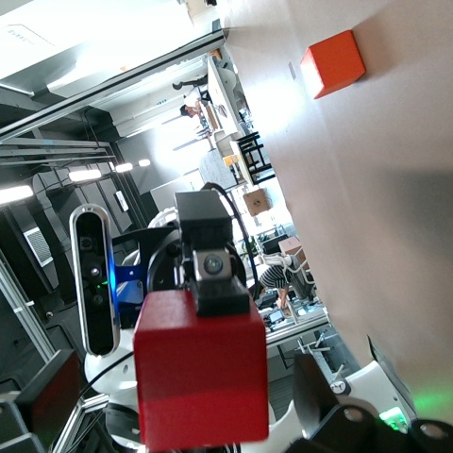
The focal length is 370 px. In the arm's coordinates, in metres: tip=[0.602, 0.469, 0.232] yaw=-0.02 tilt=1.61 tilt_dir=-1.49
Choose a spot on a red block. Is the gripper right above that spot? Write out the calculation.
Red block: pixel (202, 377)
Spot straight below the gripper: (189, 360)
Offset right in the picture ≈ 0.014 m
Offset up in the picture ≈ -0.005 m
Picture right, in the arm's axes = (cos(yaw), sin(yaw)) = (cos(-0.02), sin(-0.02)) = (1.000, -0.020)
Picture up, in the arm's axes = (-sin(yaw), cos(yaw)) = (0.020, 1.000)
Move = offset right * picture right + offset up * picture up = 0.014 * (1.000, -0.020) + (-0.005) * (0.020, 1.000) = (0.014, -0.005) m
Target = tip + move = (0.602, 0.469) + (0.014, -0.005) = (0.616, 0.464) m
Distance to move = sqrt(0.014^2 + (-0.005)^2) = 0.015 m
Lined up (within 0.02 m)? 0.015 < 0.02, so yes
